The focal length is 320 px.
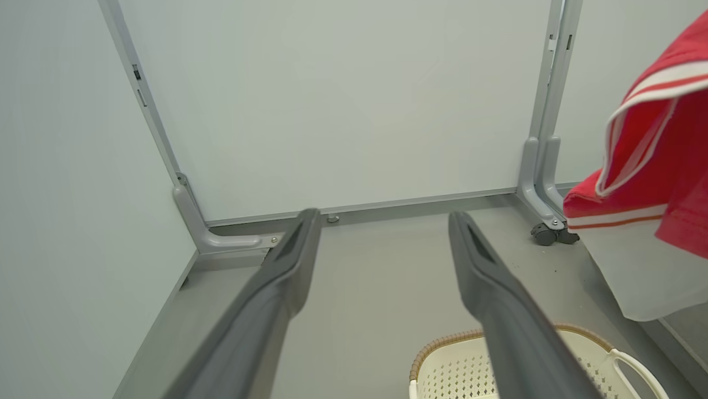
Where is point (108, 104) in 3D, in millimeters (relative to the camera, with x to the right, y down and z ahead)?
(-424, -164, 566)

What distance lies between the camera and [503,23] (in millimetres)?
726

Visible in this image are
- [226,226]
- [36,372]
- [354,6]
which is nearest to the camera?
[36,372]

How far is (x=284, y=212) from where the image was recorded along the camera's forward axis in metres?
0.94

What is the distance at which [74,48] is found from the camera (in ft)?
1.64

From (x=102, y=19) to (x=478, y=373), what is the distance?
2.865ft

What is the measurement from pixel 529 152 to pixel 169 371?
1.02 metres

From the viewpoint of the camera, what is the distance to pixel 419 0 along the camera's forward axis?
2.281 feet

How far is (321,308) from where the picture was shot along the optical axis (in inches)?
28.77

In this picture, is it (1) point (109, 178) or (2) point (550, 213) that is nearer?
(1) point (109, 178)

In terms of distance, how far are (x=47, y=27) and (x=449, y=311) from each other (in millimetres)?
836

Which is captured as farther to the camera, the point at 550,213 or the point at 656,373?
the point at 550,213

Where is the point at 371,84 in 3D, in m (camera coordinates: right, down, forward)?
(0.045, -0.282, 0.779)

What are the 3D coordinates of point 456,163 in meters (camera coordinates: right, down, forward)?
(0.296, -0.104, 0.897)

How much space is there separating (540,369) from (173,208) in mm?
811

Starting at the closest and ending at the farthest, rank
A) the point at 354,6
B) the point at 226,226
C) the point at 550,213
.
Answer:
the point at 354,6 → the point at 550,213 → the point at 226,226

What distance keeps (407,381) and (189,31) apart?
32.91 inches

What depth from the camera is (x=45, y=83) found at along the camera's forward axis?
44.5cm

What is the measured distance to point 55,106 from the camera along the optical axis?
18.00 inches

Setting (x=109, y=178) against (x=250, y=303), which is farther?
(x=109, y=178)

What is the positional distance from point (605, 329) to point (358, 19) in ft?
2.73

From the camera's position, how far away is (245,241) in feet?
2.73

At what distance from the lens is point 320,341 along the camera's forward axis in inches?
25.93
